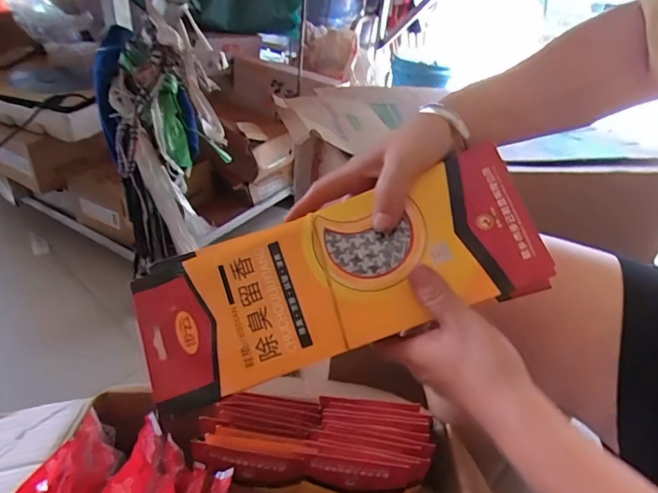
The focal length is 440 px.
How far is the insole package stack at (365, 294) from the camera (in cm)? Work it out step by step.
Endpoints: (142, 346), (529, 213)
Real size ~ 30.4 cm
Size in the image = sqrt((529 - 142)**2 + (346 - 213)**2) = 409 px
Depth = focal length * real size / size in the image = 440 * 30.4 / 409 = 32.7 cm
